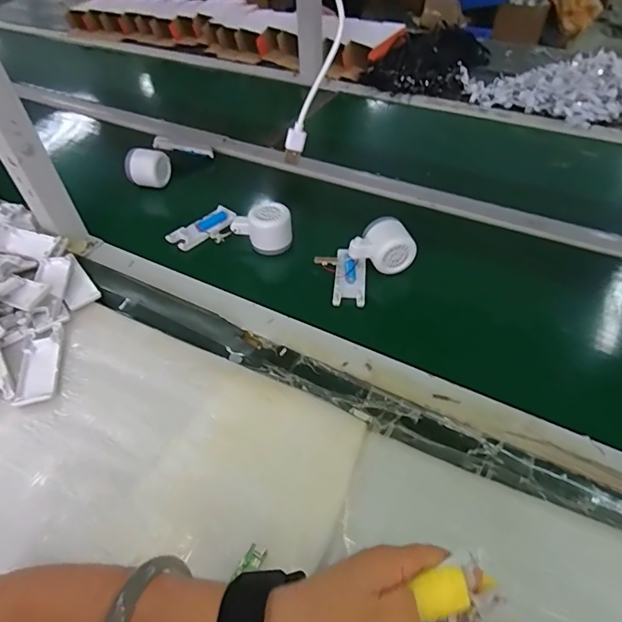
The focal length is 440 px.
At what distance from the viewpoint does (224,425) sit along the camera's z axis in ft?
1.37

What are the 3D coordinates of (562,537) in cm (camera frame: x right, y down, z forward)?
(20.2, 18.3, 35.7)

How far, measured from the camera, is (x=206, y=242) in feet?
2.12

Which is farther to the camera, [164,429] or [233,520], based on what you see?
[164,429]

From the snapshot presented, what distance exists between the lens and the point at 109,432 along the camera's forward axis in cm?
43.3

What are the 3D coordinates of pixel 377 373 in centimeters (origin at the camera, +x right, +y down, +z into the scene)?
(7.1, 6.7, 47.5)

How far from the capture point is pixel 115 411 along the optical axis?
450 millimetres

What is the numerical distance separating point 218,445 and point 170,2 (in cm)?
144.4

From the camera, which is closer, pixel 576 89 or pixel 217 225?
pixel 217 225

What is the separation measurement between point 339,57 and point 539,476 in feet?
3.27

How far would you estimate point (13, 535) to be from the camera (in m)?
0.37

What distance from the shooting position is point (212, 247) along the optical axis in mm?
645

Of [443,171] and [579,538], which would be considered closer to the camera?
[579,538]

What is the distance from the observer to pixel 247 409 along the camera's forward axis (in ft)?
1.39

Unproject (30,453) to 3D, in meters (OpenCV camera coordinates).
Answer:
(-0.267, 0.135, 0.421)

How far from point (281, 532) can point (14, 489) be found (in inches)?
9.67

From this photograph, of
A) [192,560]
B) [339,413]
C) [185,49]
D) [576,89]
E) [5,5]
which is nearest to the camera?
[192,560]

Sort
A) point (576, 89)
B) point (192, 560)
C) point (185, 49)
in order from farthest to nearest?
point (185, 49) → point (576, 89) → point (192, 560)

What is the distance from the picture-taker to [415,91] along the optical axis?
96.2 cm

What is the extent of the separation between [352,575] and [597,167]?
2.459 ft

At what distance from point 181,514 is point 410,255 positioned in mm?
393

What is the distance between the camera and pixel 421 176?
101.3 centimetres

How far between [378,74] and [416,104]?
140 mm
